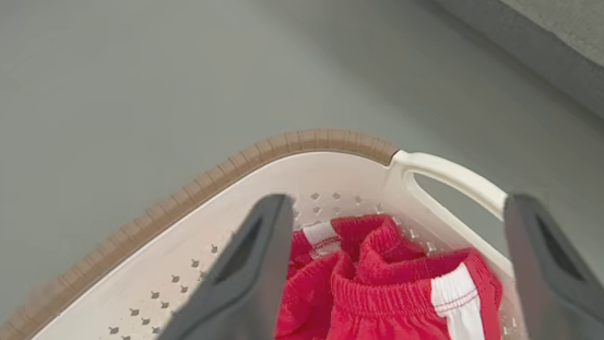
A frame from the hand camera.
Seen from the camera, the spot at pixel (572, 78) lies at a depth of 392 millimeters.
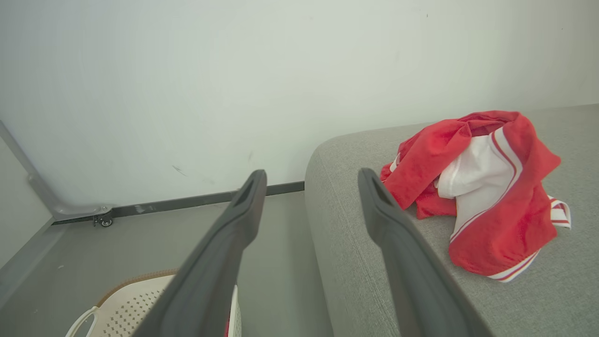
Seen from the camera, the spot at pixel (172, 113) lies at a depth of 741 millimeters.
